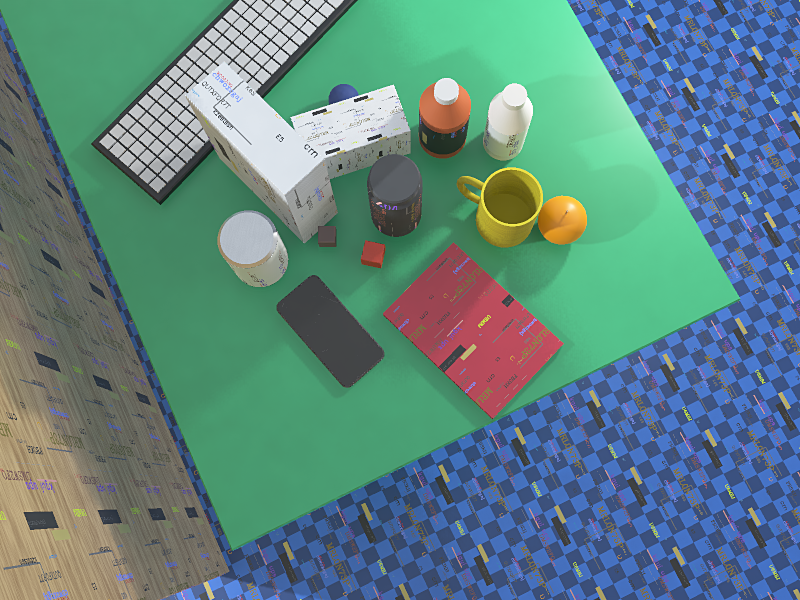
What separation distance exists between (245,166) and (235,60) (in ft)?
0.778

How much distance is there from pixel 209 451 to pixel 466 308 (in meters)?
0.380

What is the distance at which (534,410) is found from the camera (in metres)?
1.824

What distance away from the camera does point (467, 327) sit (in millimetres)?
1194

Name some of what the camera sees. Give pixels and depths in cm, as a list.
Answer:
- keyboard (162, 112): 125.8 cm
- jar (395, 195): 109.6 cm

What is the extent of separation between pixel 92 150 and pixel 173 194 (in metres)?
0.133

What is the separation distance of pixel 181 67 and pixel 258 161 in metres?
0.313

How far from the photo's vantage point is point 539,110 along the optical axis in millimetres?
1269

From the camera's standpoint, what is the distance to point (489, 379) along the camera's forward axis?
3.867 feet

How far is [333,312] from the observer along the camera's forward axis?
1.202 metres

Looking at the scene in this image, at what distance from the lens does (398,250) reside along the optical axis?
1228 mm

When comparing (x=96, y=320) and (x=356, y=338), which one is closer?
(x=356, y=338)

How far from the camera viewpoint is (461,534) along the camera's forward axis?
1774 mm

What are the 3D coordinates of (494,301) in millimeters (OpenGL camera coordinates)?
(124, -2, -1201)

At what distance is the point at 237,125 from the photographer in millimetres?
1055

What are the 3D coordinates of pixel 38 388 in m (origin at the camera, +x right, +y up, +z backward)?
(-0.471, -0.115, -1.189)

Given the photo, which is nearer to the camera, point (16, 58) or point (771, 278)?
point (771, 278)
